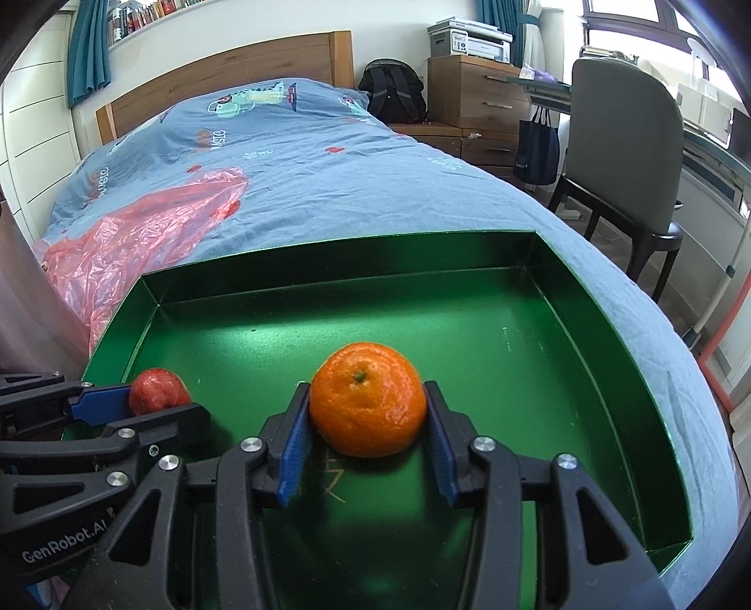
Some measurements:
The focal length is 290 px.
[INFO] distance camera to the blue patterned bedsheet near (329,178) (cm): 35.4
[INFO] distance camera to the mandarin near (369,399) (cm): 9.1
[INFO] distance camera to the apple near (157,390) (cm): 10.4
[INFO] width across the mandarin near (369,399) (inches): 1.7
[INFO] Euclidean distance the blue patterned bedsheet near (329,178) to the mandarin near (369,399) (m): 0.340
